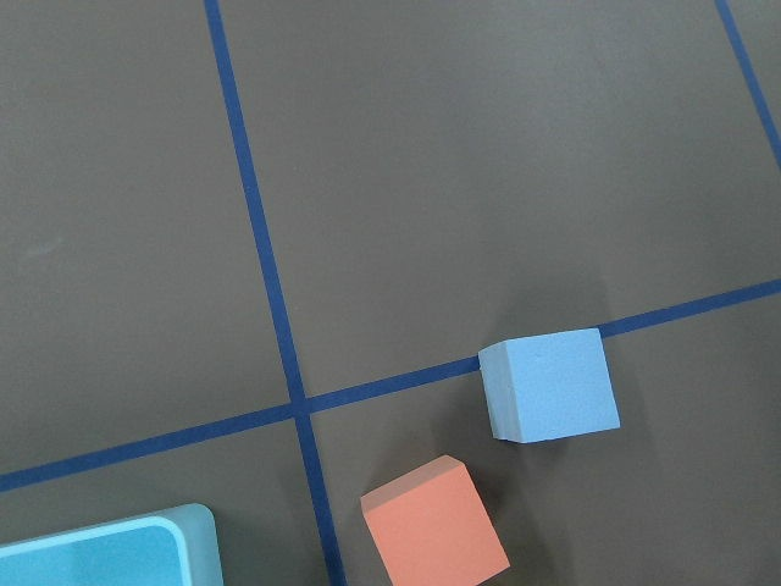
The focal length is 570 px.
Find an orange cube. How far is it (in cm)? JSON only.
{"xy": [427, 519], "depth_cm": 31.1}
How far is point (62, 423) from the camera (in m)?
0.355
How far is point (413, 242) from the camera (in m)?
0.399
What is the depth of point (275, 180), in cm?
39.8
